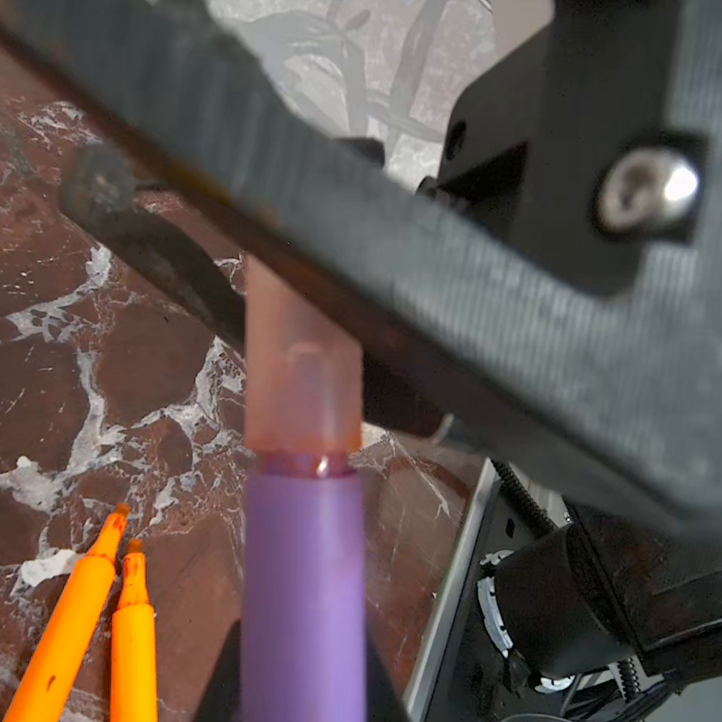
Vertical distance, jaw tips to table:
14 cm.
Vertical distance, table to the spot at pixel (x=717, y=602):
12 cm.
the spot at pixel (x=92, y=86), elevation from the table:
20 cm.
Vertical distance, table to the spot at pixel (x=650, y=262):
21 cm.
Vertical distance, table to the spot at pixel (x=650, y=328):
21 cm.
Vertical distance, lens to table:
22 cm.
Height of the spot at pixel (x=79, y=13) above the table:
20 cm.
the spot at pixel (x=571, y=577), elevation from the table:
7 cm.
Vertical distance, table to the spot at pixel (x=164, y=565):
0 cm.
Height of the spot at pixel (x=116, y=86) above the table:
20 cm.
